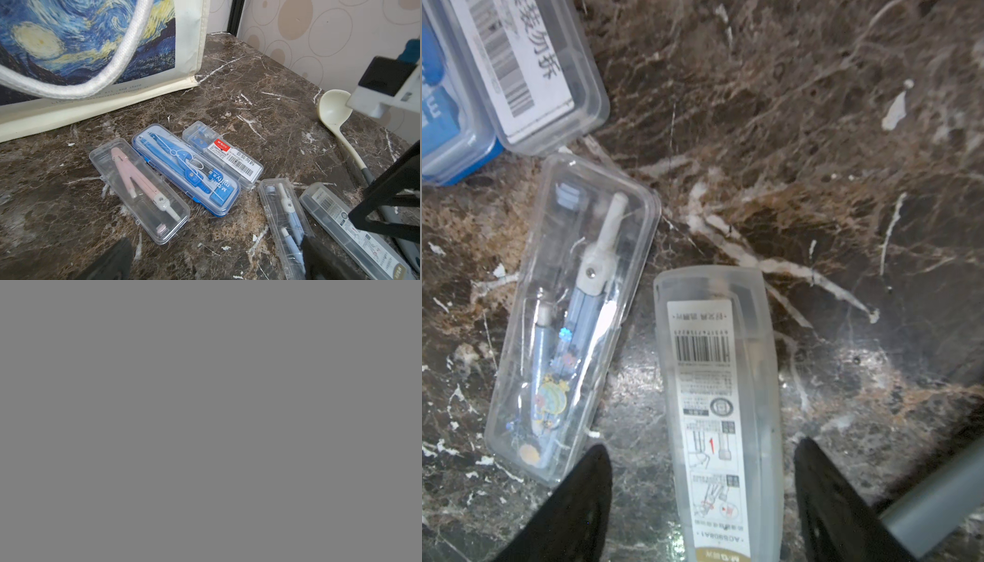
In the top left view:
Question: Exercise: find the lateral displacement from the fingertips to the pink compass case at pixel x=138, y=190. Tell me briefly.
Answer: That's 0.088 m to the left.

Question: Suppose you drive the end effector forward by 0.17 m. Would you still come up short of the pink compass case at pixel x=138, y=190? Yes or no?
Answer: No

